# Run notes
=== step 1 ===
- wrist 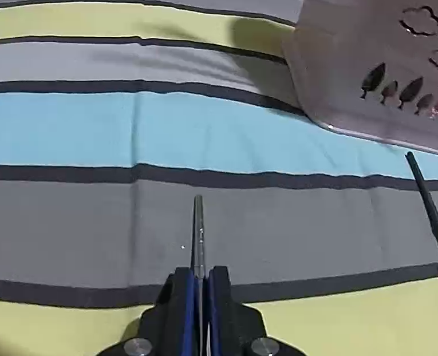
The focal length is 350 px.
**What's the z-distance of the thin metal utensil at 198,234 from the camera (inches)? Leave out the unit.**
5.3

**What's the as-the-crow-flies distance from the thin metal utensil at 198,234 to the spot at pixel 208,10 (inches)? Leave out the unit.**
7.1

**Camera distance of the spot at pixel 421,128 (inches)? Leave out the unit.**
7.7

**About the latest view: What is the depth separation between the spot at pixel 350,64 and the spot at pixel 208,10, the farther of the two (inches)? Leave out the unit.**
3.0

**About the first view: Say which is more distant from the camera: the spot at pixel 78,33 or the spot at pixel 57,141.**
spot at pixel 78,33

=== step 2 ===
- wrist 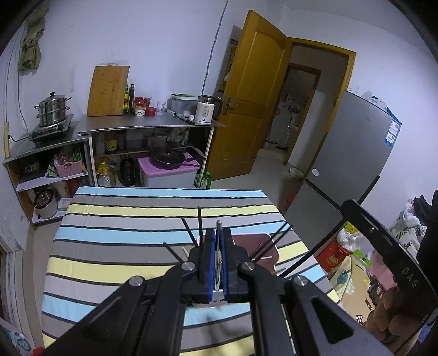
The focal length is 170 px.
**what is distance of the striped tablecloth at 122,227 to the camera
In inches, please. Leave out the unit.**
15.0

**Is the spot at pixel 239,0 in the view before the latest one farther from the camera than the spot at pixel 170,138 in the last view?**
no

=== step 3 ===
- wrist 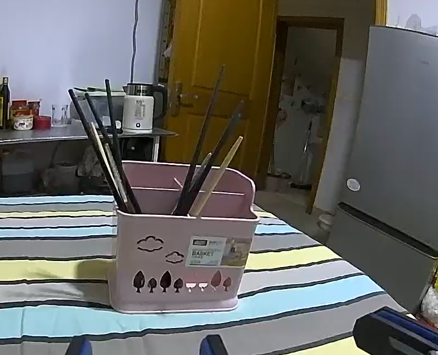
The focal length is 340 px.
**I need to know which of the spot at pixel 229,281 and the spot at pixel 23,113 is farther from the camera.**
spot at pixel 23,113

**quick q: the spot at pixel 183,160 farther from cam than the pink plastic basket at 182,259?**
yes

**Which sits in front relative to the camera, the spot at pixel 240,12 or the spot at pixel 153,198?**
spot at pixel 153,198

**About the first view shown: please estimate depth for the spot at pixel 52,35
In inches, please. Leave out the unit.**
7.4

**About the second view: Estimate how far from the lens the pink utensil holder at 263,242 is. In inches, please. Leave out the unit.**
12.6

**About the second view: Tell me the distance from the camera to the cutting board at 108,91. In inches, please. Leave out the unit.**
40.8

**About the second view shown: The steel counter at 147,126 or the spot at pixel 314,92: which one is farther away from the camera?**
spot at pixel 314,92

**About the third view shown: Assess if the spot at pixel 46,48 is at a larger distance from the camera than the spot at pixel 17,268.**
yes

